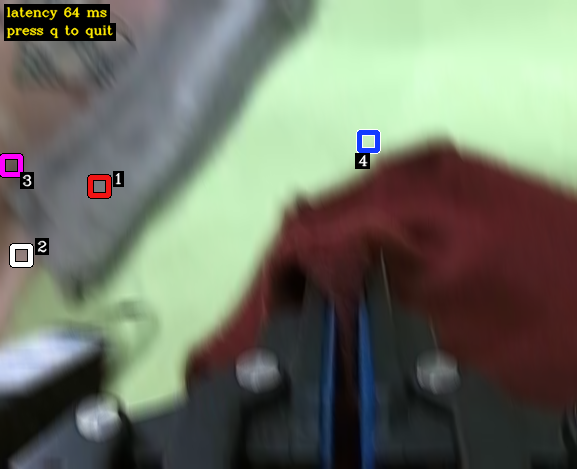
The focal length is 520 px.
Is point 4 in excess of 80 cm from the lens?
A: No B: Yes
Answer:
A
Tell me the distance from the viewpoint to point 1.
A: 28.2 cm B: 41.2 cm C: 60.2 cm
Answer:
C
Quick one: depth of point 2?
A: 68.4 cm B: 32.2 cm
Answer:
A
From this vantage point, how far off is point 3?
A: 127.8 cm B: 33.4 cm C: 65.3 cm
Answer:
C
